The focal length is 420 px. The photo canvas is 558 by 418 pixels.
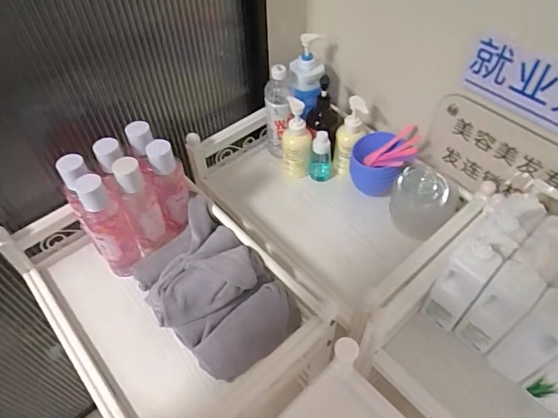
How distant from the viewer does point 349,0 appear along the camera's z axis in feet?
2.608

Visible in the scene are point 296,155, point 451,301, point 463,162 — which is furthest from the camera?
point 296,155

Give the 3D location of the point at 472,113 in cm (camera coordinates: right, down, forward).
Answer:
(31.4, -15.4, 68.2)

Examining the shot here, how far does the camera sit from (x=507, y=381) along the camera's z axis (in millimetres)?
650

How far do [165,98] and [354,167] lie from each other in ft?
1.362

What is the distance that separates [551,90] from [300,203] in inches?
18.86

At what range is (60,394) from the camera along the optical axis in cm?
105.4

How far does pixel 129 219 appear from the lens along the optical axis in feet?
2.324

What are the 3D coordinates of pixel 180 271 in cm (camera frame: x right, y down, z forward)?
(-15.9, 10.1, 68.1)

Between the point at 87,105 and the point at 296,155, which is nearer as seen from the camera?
the point at 87,105

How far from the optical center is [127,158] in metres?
0.671

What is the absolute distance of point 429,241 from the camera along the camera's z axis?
694 millimetres

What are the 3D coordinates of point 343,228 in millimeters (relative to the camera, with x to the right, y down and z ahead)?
(131, 40, 854)

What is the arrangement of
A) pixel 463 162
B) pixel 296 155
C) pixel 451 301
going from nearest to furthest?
1. pixel 451 301
2. pixel 463 162
3. pixel 296 155

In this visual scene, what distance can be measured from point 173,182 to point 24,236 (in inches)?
11.31

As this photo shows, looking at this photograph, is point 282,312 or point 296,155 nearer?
point 282,312

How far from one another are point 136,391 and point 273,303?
25.7 cm

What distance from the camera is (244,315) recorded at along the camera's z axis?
663 millimetres

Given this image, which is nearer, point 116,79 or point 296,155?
point 116,79

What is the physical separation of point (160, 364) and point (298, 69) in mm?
587

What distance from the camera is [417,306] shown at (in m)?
0.708

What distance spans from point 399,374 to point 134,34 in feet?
2.346

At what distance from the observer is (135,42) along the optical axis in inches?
28.61
